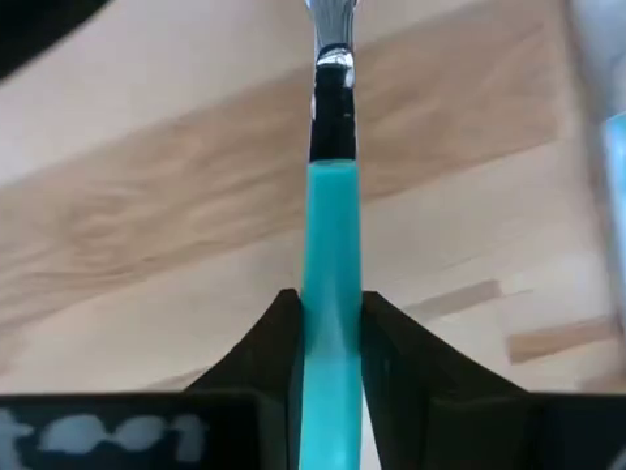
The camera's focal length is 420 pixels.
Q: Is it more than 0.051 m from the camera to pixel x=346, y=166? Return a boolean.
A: true
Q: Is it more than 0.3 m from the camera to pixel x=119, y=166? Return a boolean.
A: false
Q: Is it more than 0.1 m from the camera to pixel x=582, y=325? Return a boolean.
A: true
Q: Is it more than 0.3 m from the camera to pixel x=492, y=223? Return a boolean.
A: false
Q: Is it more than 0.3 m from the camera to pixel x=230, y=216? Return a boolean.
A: false
